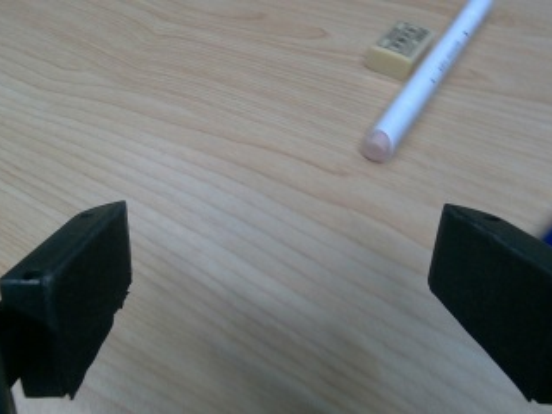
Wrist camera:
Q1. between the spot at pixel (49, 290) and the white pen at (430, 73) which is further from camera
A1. the white pen at (430, 73)

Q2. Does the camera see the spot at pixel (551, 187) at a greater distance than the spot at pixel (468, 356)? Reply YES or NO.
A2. YES

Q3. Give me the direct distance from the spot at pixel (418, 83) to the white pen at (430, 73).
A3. 1.1 centimeters

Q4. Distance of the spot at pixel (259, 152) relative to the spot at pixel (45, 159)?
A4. 9.8 centimeters

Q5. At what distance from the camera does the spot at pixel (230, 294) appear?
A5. 13.2 centimeters

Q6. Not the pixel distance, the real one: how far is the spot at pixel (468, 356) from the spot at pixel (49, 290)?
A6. 12.3 centimeters

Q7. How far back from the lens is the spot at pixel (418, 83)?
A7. 18.1 centimeters

